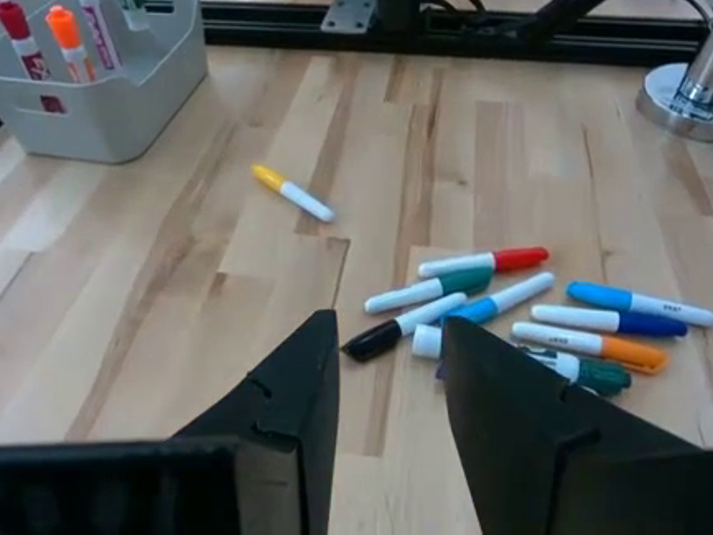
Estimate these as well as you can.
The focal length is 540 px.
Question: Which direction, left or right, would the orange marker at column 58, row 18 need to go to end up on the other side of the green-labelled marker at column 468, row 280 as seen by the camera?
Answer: Right

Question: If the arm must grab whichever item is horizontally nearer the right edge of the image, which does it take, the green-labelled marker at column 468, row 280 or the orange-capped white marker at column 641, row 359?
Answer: The orange-capped white marker

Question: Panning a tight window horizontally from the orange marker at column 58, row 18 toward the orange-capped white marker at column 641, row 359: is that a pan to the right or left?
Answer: Right

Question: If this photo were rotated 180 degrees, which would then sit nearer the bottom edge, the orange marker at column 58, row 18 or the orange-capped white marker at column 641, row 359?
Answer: The orange marker

